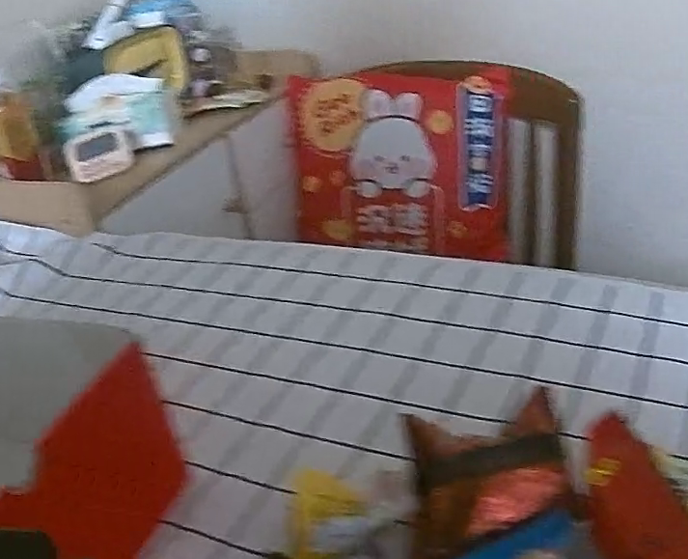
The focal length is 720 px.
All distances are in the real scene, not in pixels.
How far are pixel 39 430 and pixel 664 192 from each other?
0.988 m

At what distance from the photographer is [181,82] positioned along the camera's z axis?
1138 mm

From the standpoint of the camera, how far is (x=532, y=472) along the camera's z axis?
0.328m

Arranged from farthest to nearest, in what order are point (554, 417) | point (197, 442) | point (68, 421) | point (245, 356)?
point (245, 356), point (197, 442), point (554, 417), point (68, 421)

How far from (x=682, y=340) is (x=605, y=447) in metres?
0.201

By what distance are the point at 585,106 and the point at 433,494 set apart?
0.895m

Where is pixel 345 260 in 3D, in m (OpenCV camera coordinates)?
(0.002, -0.017, 0.633)

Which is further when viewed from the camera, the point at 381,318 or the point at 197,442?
the point at 381,318

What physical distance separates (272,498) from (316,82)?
85.5 cm

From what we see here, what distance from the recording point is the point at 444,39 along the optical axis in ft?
3.666

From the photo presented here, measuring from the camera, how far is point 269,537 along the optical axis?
1.215 ft

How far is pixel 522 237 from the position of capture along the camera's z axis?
1149 mm

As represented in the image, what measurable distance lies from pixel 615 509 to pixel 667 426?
0.455 feet

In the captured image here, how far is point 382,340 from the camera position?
1.700ft

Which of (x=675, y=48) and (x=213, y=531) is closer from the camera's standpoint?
(x=213, y=531)

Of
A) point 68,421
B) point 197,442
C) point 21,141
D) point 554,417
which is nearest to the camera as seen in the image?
point 68,421

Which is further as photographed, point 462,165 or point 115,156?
point 462,165

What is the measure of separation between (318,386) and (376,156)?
2.180ft

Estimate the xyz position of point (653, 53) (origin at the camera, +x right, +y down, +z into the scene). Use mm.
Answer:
(461, -358, 984)

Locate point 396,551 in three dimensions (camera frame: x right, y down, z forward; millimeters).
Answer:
(27, 138, 347)

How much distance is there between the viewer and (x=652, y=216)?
1.107 meters

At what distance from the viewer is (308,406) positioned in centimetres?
46.7

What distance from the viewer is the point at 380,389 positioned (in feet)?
1.539
